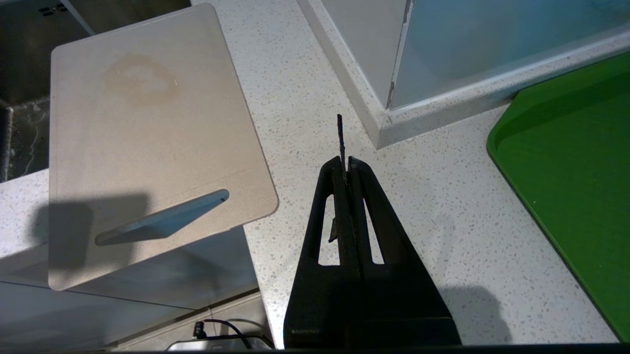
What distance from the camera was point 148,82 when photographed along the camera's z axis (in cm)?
43.7

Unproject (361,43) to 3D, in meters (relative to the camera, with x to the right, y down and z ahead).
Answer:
(0.051, -0.148, 0.350)

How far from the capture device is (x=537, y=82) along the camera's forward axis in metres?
0.377

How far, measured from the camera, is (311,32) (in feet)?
1.538

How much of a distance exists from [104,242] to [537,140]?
1.653ft

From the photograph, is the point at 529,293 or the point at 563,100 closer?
the point at 529,293

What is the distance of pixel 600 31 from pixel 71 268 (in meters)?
0.634

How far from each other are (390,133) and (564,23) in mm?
206

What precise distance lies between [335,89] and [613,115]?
0.337 metres

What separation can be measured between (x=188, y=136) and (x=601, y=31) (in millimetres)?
499

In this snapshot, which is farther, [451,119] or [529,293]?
[451,119]

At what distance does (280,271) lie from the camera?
1.053ft

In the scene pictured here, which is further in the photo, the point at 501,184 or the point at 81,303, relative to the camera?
the point at 81,303

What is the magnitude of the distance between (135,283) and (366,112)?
0.510 m

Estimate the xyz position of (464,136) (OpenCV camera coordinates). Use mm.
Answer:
(181, -49, 381)

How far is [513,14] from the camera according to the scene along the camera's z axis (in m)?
0.284

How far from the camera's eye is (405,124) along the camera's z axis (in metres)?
0.357

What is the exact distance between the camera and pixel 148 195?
1.186 feet

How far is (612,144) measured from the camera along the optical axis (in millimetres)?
359

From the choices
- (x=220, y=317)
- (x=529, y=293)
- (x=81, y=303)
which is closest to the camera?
(x=529, y=293)

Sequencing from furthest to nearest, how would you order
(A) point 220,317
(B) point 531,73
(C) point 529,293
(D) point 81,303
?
(A) point 220,317 > (D) point 81,303 > (B) point 531,73 > (C) point 529,293

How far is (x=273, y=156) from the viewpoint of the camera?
38.1cm

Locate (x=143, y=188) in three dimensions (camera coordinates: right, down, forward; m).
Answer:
(-0.199, 0.013, 0.366)
